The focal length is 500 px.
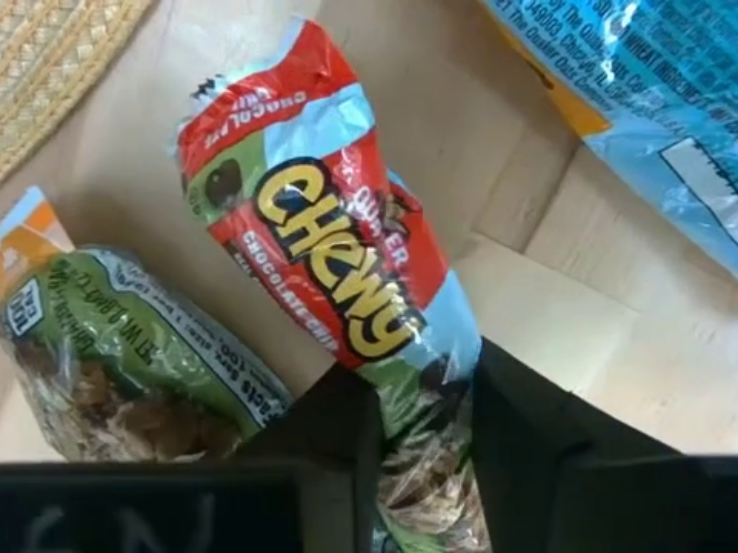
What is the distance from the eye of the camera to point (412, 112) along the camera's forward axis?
93 mm

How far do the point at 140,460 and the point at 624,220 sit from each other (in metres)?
0.101

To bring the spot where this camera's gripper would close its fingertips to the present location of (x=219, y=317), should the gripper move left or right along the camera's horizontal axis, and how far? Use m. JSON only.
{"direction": "left", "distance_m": 0.045}

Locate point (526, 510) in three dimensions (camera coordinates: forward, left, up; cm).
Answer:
(6.9, -2.2, -3.3)

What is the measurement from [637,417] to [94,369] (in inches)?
4.49

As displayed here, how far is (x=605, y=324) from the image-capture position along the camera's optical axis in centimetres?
10.8

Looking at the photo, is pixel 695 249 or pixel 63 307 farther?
pixel 695 249

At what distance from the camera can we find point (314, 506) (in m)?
0.035

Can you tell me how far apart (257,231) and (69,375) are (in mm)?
41

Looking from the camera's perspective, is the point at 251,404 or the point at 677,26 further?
the point at 251,404

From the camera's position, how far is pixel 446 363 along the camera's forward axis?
8.3 cm

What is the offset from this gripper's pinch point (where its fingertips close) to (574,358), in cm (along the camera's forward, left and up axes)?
(0.1, -3.2, -0.1)

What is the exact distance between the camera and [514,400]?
74 mm

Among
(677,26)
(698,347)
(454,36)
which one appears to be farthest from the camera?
(698,347)

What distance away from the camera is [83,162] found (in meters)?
0.095

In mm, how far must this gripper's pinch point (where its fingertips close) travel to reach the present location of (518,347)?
20

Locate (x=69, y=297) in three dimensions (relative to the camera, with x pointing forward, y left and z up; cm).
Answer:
(8.3, 4.9, -0.3)

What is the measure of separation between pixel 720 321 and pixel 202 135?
0.113m

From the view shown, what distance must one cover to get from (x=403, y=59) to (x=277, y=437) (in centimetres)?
6.8

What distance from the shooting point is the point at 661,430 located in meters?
0.117

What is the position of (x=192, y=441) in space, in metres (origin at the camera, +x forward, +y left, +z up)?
(0.084, 0.029, -0.028)

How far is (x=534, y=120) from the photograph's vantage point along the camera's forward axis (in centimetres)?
9.4

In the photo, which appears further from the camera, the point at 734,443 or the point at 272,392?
the point at 734,443

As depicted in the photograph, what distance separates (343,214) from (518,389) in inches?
1.50

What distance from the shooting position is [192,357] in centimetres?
8.9

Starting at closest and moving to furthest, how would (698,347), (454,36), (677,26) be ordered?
(677,26) → (454,36) → (698,347)

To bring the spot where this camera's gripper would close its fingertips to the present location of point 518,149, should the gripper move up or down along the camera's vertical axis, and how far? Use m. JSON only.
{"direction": "up", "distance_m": 0.042}
